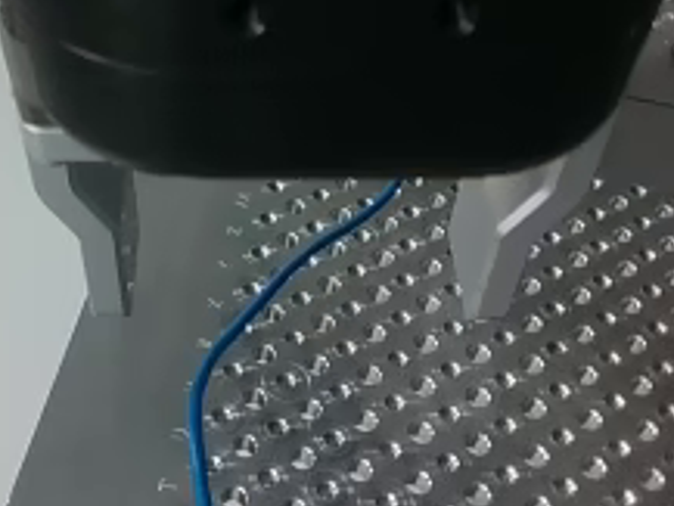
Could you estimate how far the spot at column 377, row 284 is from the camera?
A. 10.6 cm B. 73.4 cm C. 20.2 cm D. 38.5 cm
D
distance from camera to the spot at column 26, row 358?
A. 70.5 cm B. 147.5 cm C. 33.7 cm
C
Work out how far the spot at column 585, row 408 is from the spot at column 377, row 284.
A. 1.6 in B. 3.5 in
B
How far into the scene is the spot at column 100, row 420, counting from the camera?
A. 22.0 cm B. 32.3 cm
B
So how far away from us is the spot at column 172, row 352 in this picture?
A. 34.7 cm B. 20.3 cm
A
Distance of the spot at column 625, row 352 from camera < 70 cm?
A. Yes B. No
A
